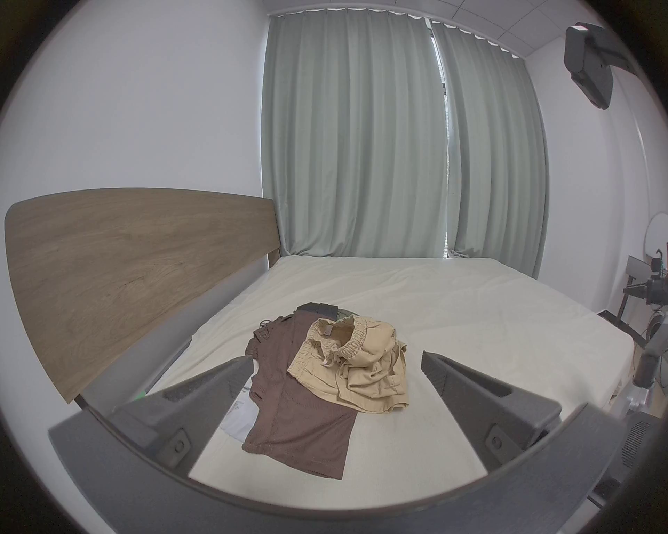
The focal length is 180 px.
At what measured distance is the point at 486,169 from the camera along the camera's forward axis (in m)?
1.15

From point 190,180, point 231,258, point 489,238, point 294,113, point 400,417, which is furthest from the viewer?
point 489,238

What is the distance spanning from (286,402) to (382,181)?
1456mm

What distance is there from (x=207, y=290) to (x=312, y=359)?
501 millimetres

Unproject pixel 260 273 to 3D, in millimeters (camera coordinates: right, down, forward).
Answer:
(-510, 39, 1207)

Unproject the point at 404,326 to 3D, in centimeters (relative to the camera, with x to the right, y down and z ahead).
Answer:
(23.9, 20.0, 57.4)

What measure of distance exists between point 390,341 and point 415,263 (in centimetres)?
107.2

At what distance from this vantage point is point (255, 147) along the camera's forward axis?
3.751 ft

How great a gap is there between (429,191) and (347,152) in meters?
0.73

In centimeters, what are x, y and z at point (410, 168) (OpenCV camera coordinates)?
(60.6, -78.7, 125.3)

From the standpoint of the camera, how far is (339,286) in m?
0.89

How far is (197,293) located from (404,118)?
1.75m

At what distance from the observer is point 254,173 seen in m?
1.18

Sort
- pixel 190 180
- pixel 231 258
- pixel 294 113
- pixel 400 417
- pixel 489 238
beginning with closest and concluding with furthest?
pixel 400 417, pixel 190 180, pixel 231 258, pixel 294 113, pixel 489 238

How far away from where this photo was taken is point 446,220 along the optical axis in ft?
4.47

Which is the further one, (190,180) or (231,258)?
(231,258)

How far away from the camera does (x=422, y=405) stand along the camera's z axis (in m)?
0.30

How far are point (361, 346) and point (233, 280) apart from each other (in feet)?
2.56

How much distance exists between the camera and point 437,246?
1433mm

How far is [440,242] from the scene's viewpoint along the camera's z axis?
142.1cm

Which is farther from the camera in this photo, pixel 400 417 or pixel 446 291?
pixel 446 291

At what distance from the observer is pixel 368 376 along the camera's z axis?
0.32 meters
